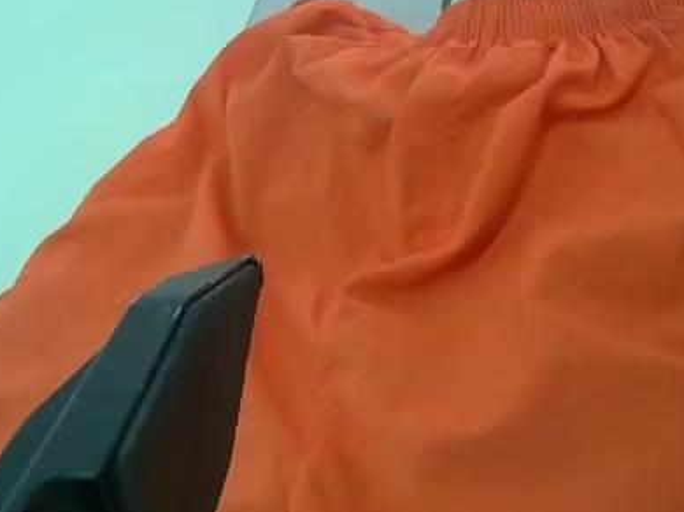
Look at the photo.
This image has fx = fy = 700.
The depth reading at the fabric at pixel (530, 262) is 25.4 centimeters.
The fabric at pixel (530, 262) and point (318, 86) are 14.2 centimeters apart.
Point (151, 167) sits 38.4 centimeters from the camera.
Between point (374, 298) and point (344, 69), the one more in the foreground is point (374, 298).
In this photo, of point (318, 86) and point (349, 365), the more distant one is point (318, 86).
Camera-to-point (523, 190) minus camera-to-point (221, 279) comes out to 17.8 centimeters.
